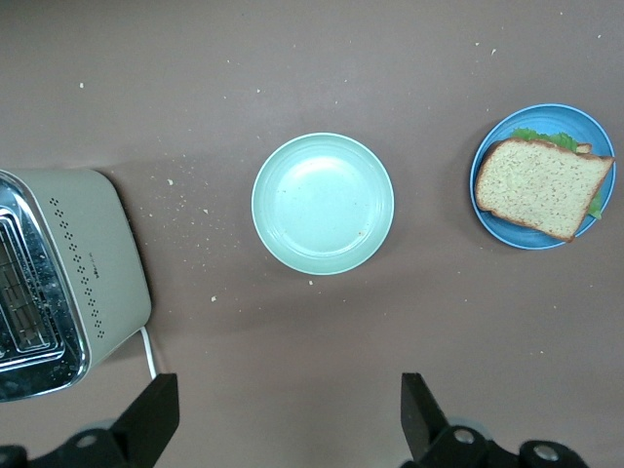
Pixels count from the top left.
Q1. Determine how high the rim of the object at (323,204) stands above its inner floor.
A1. About 2 cm.

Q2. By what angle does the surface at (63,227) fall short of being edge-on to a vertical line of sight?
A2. About 1°.

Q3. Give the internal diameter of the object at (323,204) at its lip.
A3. About 19 cm.

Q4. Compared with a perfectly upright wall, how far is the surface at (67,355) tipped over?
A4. About 81°.

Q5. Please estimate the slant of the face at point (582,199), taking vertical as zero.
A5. About 73°.

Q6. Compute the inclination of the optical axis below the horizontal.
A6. About 80°.

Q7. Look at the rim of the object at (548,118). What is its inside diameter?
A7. About 19 cm.

